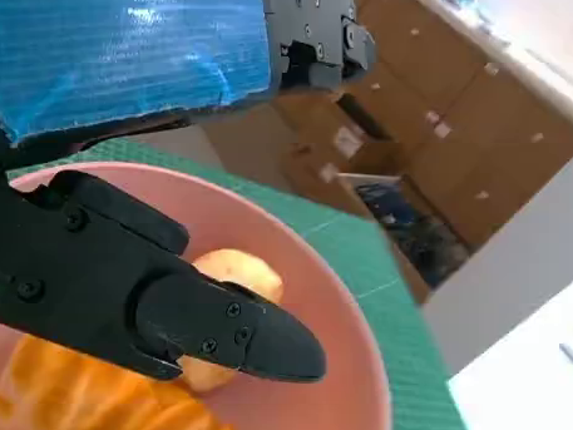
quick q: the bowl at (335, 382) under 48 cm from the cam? Yes
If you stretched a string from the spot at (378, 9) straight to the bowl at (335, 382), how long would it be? Around 196.6 cm
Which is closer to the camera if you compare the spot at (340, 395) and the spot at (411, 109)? The spot at (340, 395)
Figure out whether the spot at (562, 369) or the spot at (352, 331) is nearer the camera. The spot at (352, 331)
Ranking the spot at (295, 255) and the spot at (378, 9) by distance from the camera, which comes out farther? The spot at (378, 9)
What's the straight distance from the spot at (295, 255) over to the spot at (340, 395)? Around 7.5 cm
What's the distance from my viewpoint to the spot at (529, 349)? Around 93.2 cm
